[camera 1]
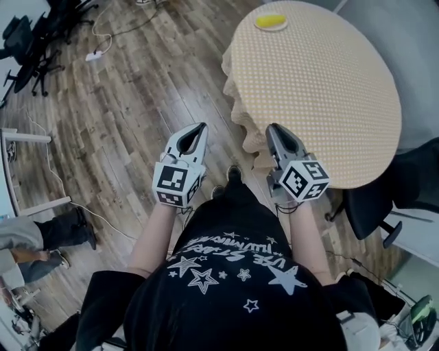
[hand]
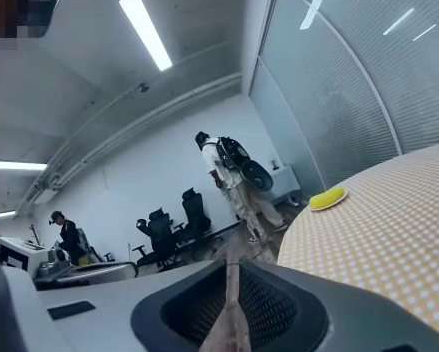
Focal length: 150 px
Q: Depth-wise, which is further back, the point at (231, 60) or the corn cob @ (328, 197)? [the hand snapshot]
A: The point at (231, 60)
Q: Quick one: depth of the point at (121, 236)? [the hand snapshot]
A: About 10.4 ft
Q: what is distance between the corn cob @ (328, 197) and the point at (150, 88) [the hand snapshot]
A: About 11.4 ft
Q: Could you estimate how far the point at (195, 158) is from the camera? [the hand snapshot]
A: About 10.2 ft
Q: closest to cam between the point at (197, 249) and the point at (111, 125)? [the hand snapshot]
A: The point at (197, 249)
